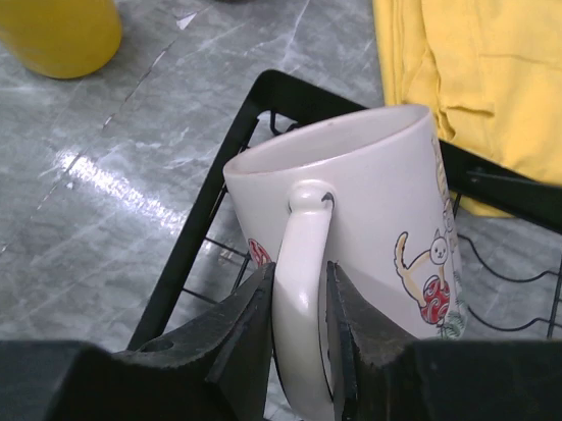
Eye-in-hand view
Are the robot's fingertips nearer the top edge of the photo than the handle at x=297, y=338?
yes

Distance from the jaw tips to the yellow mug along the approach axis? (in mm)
178

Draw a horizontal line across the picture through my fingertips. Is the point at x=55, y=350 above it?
no

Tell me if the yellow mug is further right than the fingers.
no

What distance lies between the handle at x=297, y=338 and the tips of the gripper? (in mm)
30

